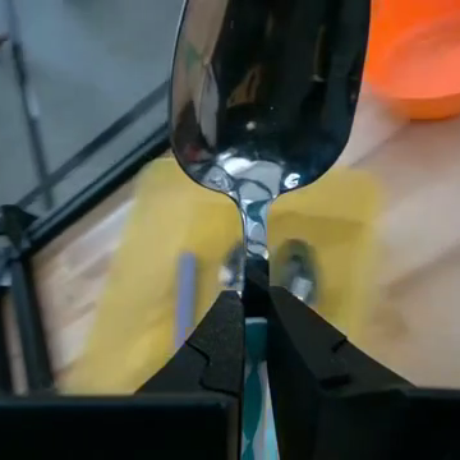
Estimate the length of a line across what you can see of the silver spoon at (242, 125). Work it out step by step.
True span ≈ 4.6 cm
Edges: (170, 120), (348, 134)
Span in pixels = √((348 - 170)² + (134 - 120)²) = 179 px
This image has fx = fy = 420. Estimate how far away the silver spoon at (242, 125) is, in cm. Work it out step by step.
Depth = focal length × true span / span in pixels = 420 × 4.6 / 179 = 10.8 cm
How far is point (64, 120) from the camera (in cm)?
201.4
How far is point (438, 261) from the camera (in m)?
0.27
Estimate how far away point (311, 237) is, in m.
0.32
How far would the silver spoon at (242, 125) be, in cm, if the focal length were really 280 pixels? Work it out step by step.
Depth = focal length × true span / span in pixels = 280 × 4.6 / 179 = 7.2 cm
